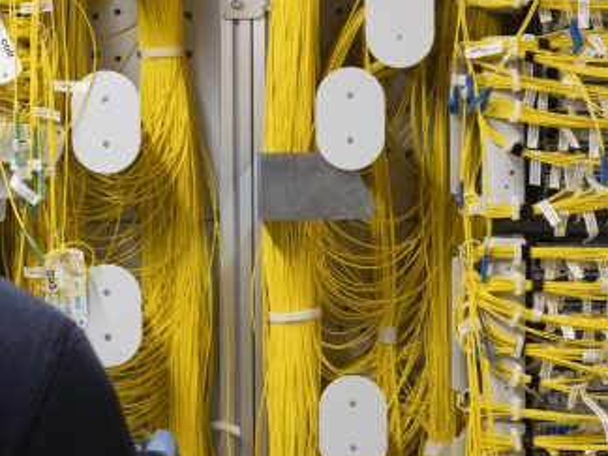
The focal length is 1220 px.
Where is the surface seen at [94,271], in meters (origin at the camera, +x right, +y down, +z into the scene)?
(-0.37, 0.08, 2.14)

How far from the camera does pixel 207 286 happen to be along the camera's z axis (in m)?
2.28

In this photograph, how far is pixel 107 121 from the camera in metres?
2.13

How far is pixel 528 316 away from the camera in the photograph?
2.03 meters

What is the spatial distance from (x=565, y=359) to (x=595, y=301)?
11 centimetres

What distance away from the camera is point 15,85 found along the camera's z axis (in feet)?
6.91

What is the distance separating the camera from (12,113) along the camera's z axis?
2.13m

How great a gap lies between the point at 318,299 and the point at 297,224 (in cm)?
14

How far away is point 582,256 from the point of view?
2055mm

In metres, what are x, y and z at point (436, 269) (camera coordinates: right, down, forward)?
(0.25, 0.08, 2.31)

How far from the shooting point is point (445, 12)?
2.32 m

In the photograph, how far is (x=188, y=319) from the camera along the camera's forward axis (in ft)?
7.42

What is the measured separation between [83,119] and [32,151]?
0.10 m

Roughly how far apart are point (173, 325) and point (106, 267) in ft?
0.67

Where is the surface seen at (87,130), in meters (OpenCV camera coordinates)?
(-0.38, -0.17, 2.13)

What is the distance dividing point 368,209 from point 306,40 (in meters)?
0.32

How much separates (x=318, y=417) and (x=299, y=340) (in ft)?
0.46

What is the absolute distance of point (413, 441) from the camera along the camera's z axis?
2325mm
